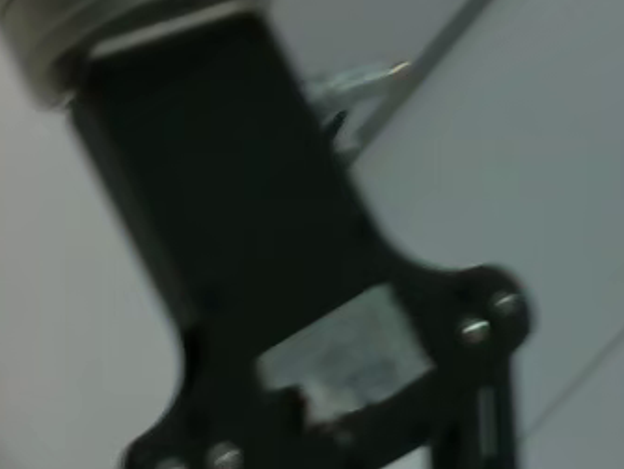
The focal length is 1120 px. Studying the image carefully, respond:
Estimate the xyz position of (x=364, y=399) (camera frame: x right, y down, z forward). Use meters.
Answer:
(0.009, 0.028, 0.193)

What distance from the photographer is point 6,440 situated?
37.6 cm

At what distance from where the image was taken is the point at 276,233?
19.5cm

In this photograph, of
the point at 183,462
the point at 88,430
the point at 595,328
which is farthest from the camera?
the point at 595,328

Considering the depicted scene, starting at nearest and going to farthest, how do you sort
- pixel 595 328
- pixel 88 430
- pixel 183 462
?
pixel 183 462 < pixel 88 430 < pixel 595 328

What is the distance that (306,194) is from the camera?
7.75 inches

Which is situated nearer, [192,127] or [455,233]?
[192,127]

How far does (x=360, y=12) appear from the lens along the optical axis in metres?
0.975

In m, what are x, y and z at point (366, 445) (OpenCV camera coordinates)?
(0.009, 0.036, 0.194)

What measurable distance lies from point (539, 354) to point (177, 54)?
2.088ft

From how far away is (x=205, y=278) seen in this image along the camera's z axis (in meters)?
0.192

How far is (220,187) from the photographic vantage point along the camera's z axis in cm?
19.5

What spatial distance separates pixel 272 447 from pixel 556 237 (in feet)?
2.162

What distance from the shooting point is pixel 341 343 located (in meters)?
0.194

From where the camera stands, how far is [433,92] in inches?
38.59

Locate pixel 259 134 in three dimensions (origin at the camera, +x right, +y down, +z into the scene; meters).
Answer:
(-0.009, -0.017, 0.197)

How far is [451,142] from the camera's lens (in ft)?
3.083

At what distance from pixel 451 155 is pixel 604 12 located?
168mm

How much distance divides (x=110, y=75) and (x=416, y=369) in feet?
0.239

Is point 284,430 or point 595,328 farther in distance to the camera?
point 595,328

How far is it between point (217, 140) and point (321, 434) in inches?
2.11

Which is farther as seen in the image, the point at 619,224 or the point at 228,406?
the point at 619,224

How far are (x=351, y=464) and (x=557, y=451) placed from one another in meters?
0.596
